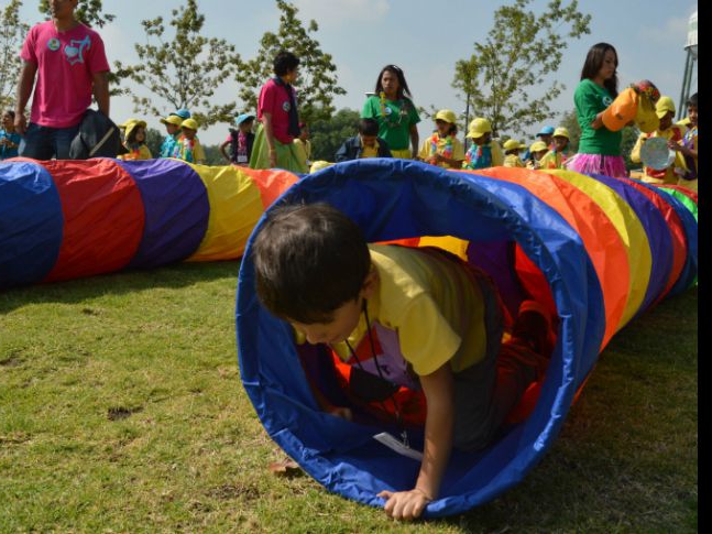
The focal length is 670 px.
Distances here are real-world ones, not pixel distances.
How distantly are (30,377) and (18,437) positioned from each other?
0.63 m

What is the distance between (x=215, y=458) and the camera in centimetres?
224

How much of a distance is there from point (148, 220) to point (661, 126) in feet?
19.1

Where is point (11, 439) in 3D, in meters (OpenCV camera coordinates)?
(-1.23, 0.62, 2.37)

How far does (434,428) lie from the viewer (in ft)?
6.17

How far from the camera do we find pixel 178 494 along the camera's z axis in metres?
2.02

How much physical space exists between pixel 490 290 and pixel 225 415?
1.13m

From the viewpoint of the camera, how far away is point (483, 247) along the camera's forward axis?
3442mm

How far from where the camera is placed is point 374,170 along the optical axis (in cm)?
204

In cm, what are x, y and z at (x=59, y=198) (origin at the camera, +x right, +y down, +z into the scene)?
(-203, -47, 455)

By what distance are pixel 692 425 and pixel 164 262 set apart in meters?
4.03

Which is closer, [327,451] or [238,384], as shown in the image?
[327,451]

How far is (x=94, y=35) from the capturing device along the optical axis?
4929 mm

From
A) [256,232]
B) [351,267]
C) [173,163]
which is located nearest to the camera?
[351,267]

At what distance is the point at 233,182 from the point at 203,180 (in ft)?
1.09

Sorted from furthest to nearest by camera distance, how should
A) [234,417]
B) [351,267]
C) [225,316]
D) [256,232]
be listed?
[225,316] → [234,417] → [256,232] → [351,267]

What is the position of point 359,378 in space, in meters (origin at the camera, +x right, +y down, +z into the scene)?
(0.01, 0.43, 2.61)

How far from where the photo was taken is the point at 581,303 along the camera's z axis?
1.84 metres

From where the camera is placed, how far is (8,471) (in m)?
2.14

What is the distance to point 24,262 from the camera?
4377mm

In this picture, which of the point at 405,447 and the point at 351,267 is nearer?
the point at 351,267

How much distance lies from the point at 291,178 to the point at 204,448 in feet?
13.8

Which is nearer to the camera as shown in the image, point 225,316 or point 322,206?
point 322,206
